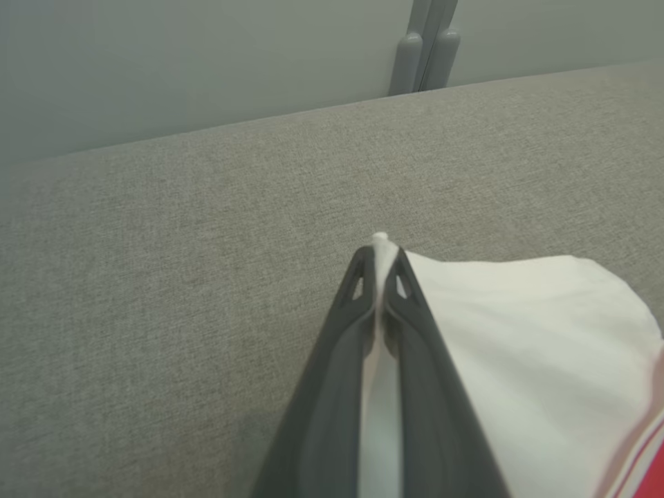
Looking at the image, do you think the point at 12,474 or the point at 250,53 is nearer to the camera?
the point at 12,474

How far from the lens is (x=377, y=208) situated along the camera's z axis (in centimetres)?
18.4

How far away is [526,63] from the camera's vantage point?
0.54m

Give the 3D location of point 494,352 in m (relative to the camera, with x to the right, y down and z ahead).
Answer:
(0.070, 0.045, 0.139)

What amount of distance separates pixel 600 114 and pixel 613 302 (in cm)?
17.6

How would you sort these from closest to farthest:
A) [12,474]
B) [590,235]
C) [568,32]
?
[12,474] < [590,235] < [568,32]

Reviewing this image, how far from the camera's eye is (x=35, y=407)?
13.5 cm

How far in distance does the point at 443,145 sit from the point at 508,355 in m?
0.14

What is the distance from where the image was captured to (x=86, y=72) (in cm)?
39.5

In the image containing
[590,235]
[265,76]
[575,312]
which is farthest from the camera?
[265,76]

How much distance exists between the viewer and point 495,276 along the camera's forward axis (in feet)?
0.52

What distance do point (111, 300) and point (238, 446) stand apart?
0.09 metres

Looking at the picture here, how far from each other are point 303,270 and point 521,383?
10.8 centimetres

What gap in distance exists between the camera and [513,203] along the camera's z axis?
18.9 centimetres

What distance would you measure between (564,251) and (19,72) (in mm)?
559

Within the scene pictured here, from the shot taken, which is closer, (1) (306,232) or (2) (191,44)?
(1) (306,232)

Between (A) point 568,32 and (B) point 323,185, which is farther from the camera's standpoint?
(A) point 568,32

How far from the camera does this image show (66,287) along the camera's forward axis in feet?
0.52

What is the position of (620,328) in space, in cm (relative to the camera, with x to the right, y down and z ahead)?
(14.1, 4.0, 15.0)

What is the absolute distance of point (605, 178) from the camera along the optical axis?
20.5 centimetres

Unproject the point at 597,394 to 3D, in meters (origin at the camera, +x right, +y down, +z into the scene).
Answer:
(0.114, 0.063, 0.134)

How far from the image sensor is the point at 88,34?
36.5 cm

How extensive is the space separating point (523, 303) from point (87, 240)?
21.1 cm
